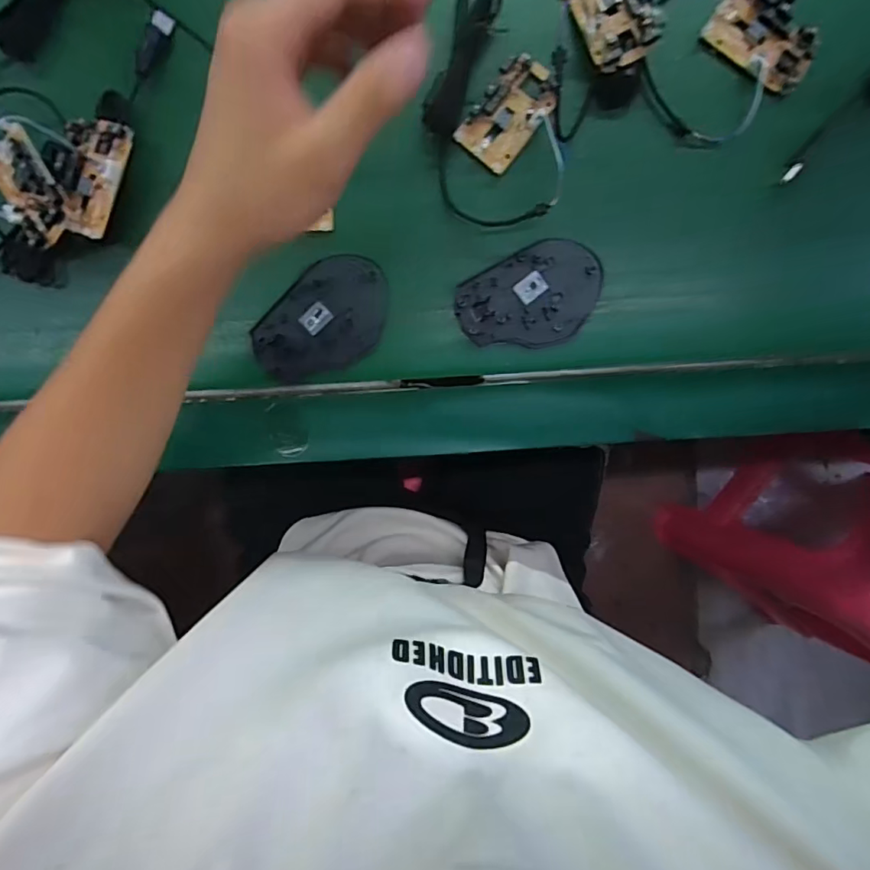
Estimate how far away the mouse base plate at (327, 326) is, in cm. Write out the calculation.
Edge pixels: (250, 331), (383, 331)
Real size ≈ 10.0 cm
Size in pixels = 383 − 250 = 133 px
Focal length ≈ 520 px
Depth = focal length × real size ÷ size in pixels = 520 × 10.0 ÷ 133 = 39.1 cm
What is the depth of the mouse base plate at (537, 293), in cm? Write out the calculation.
Edge pixels: (464, 335), (602, 266)
Real size ≈ 11.6 cm
Size in pixels = √((602 − 464)² + (335 − 266)²) = 154 px
Depth = focal length × real size ÷ size in pixels = 520 × 11.6 ÷ 154 = 39.2 cm
